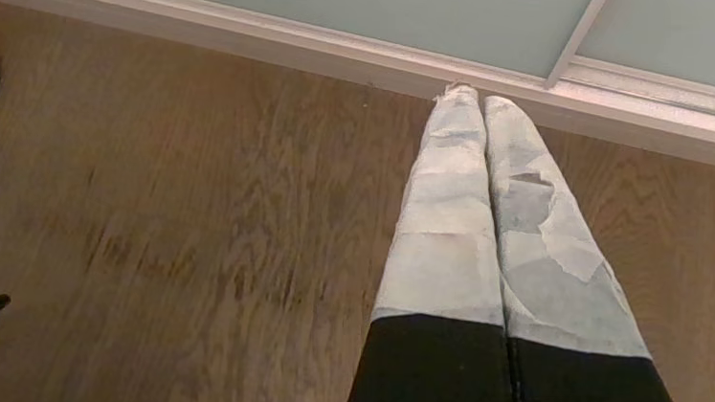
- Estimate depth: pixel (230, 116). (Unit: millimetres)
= 792
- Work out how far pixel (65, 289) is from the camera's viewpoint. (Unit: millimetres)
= 731
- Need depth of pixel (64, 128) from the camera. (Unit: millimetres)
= 786
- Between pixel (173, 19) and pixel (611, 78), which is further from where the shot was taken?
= pixel (173, 19)
